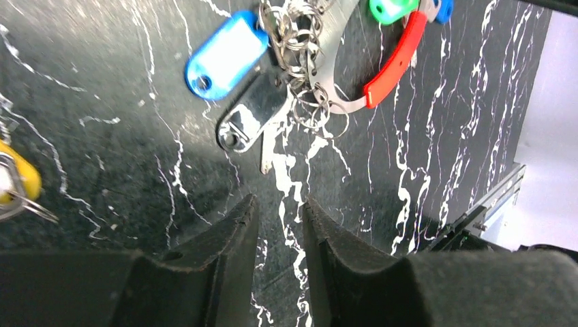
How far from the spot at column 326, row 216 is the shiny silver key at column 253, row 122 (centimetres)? 7
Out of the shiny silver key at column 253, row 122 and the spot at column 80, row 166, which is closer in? spot at column 80, row 166
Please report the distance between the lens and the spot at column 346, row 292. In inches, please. 2
